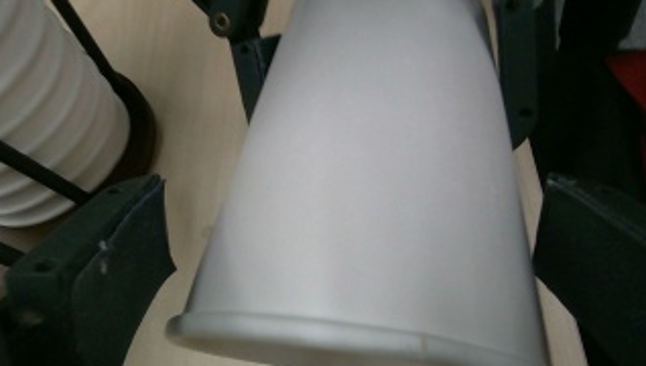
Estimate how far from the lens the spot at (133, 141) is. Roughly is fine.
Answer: 21 cm
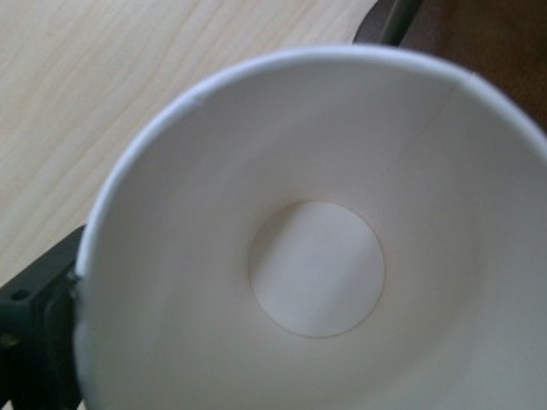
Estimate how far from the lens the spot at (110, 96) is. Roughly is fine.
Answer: 18 cm
